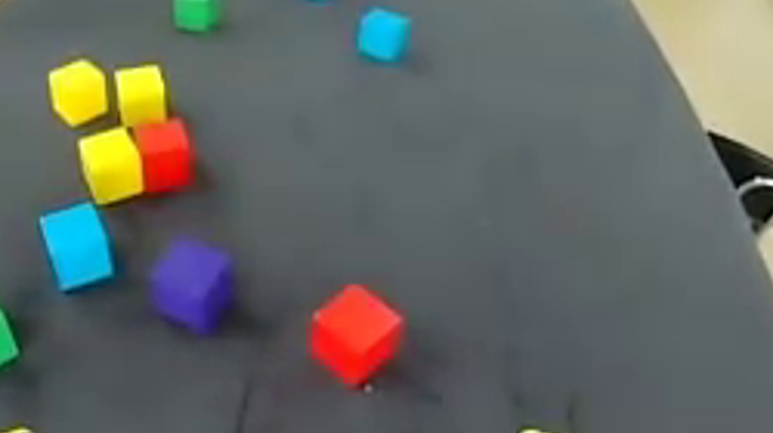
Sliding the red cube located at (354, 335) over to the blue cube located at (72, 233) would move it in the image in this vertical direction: up.
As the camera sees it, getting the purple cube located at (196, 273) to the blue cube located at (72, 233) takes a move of 7 cm left, 2 cm up and 1 cm forward.
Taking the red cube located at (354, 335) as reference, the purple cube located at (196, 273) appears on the left side in the photo.
